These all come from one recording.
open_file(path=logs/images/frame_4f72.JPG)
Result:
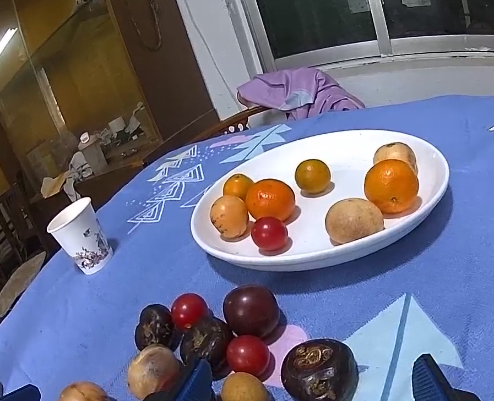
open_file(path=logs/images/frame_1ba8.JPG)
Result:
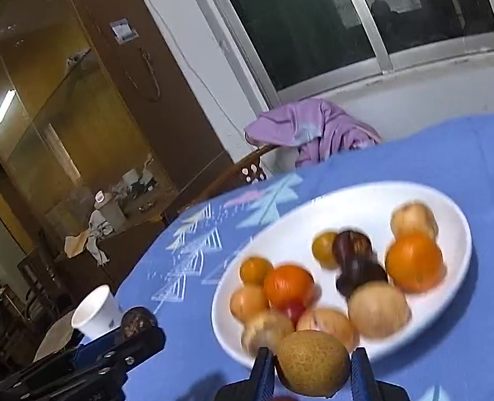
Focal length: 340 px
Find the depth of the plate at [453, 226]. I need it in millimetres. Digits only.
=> 260
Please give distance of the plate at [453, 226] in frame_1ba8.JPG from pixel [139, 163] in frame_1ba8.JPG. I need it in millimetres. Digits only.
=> 1697
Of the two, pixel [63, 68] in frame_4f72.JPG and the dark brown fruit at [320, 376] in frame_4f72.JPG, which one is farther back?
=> pixel [63, 68] in frame_4f72.JPG
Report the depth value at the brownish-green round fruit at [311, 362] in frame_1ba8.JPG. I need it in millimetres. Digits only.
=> 115
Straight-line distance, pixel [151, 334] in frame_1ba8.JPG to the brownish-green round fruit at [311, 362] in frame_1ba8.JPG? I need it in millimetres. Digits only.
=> 135
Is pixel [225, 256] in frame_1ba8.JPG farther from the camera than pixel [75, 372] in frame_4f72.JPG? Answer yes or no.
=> yes
